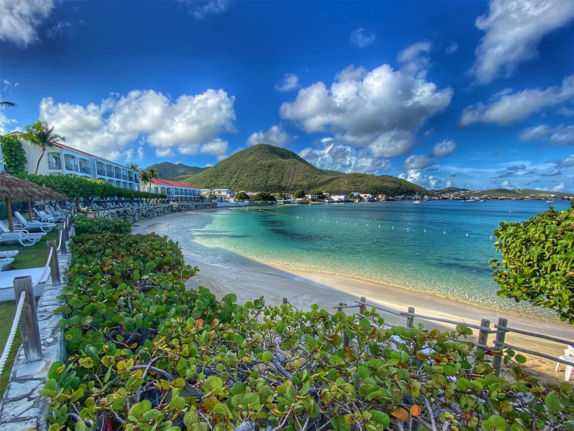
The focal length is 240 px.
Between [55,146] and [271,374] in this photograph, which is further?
[55,146]

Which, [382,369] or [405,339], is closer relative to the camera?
[382,369]

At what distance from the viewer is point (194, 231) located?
83.3 ft

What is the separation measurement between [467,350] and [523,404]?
44cm

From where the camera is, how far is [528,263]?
4125 millimetres

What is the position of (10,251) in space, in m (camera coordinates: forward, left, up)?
(7.07, 8.28, -1.07)

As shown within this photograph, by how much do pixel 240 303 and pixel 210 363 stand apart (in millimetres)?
5719

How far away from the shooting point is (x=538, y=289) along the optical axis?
409 cm

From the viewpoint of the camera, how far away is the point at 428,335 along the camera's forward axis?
2324mm

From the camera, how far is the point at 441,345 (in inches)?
83.9

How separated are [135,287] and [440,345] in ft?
13.7

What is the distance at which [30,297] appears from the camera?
2.36 meters

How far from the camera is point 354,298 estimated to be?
8984mm

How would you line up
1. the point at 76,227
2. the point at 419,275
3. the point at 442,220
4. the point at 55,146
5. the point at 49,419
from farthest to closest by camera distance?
1. the point at 442,220
2. the point at 55,146
3. the point at 419,275
4. the point at 76,227
5. the point at 49,419

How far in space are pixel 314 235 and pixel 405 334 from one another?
2222 cm

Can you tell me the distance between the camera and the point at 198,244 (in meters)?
18.8

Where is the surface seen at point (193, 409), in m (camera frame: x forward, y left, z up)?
(1.48, 0.58, -1.22)

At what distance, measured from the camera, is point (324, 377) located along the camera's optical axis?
192cm

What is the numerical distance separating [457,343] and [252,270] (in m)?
10.8

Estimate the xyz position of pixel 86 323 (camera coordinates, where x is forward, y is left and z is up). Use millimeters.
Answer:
(2561, 2178, -1176)

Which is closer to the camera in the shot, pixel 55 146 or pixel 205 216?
pixel 55 146

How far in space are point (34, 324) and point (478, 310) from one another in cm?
1150

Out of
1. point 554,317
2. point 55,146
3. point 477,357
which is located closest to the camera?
point 477,357
